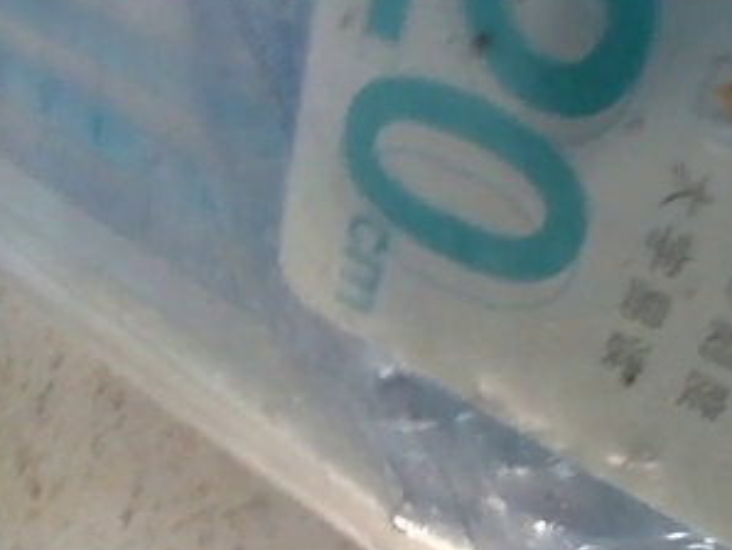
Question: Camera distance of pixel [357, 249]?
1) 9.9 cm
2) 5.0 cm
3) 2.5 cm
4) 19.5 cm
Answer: 1

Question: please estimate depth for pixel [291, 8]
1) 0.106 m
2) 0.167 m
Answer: 1

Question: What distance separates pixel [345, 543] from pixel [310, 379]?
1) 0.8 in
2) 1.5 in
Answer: 1

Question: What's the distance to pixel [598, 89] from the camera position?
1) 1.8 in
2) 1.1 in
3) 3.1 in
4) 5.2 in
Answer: 3

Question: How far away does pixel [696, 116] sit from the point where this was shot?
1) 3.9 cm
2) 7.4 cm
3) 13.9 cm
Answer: 2

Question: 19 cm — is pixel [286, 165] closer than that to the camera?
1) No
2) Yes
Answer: 2

